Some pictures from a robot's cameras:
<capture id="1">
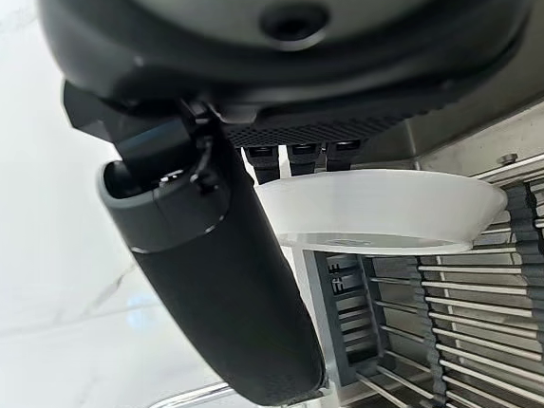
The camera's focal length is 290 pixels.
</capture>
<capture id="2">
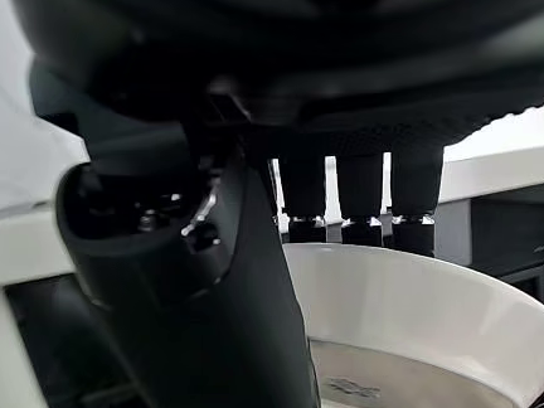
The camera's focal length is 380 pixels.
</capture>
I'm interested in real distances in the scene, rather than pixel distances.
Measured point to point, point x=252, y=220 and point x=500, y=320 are 84 millimeters apart.
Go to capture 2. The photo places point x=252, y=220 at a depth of 67 millimeters.
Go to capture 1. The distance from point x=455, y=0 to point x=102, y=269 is 507 millimeters.
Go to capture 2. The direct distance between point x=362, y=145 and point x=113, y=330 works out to 64 millimeters.
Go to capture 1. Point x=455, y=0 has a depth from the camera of 42 millimeters.
